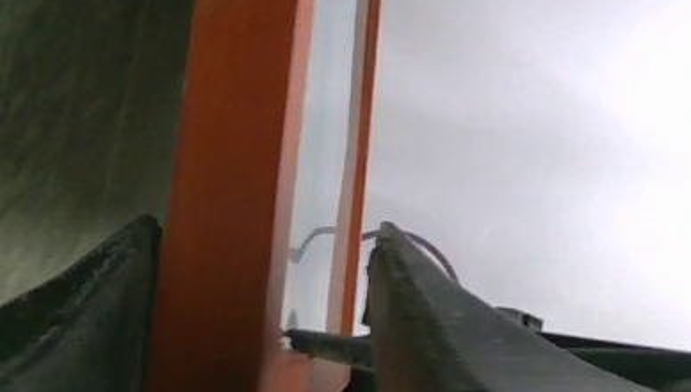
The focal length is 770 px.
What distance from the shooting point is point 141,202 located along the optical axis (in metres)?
0.294

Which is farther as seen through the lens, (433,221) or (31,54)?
(433,221)

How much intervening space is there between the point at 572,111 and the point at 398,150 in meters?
0.173

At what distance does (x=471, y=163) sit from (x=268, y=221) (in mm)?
664

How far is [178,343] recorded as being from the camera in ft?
0.410

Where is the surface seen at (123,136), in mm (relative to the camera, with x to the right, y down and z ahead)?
(-77, -21, 260)

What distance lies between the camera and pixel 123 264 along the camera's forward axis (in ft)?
0.376

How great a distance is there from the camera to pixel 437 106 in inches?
29.77

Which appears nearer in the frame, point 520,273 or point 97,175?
point 97,175

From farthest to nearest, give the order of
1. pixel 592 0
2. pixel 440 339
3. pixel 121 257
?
pixel 592 0, pixel 121 257, pixel 440 339

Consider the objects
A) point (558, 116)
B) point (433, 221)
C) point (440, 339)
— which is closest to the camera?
point (440, 339)

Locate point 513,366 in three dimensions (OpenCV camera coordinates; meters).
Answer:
(0.017, 0.017, 0.082)

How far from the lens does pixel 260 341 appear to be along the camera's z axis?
4.96 inches

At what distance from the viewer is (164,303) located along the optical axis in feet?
0.414

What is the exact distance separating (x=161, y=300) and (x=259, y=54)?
0.151 feet

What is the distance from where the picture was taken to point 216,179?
13.2 centimetres

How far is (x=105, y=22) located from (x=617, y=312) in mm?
717

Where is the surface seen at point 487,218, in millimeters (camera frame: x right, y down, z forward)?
(144, 22, 805)

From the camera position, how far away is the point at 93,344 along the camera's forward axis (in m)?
0.098

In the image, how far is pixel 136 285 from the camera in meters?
0.121

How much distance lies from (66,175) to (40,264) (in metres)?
0.027

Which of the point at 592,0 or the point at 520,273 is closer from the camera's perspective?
the point at 592,0
